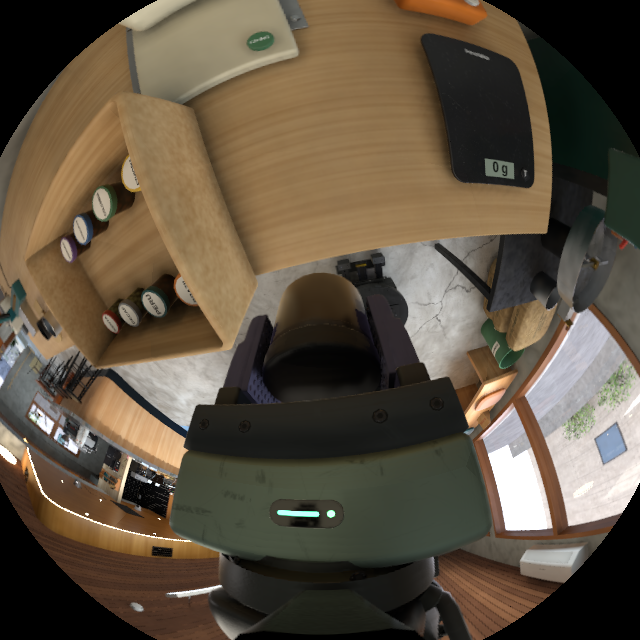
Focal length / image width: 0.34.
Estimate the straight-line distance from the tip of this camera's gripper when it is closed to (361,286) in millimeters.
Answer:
1008

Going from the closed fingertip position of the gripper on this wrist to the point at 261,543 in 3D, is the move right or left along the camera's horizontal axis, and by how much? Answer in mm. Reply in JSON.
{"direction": "left", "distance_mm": 16}

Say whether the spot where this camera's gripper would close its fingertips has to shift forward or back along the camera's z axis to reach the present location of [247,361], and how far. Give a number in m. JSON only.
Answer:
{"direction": "back", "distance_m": 0.036}

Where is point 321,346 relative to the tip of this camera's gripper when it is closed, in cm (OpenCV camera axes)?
(-0.1, 0.4, -4.9)

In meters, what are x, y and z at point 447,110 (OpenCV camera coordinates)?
(0.147, -0.241, 0.132)

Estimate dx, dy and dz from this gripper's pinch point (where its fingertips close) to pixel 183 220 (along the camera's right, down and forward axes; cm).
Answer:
(-11.9, -9.2, 1.6)

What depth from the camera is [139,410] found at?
234.6 cm

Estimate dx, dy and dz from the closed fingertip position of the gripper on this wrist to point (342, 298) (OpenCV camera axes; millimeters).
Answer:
(10, -17, -22)

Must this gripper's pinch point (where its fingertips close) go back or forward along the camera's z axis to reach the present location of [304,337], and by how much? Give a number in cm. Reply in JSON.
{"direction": "back", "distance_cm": 4.7}

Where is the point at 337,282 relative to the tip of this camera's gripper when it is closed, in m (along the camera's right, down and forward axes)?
(0.009, -0.027, -0.010)

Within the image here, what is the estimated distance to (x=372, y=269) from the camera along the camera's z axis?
1.266m

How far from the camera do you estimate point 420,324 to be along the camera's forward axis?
1550mm

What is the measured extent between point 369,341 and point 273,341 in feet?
0.146

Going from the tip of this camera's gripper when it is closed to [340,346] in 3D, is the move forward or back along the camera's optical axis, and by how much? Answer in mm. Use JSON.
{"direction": "back", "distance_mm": 49}

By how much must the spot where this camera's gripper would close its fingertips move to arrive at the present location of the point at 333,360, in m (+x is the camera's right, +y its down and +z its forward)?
(0.004, 0.011, -0.044)

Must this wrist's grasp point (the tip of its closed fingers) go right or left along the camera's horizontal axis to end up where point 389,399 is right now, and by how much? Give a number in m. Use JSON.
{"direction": "right", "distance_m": 0.020}

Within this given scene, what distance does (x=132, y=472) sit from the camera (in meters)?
3.166

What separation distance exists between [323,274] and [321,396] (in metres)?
0.069

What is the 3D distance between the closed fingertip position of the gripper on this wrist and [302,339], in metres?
0.048

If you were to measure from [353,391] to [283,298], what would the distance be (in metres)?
0.066
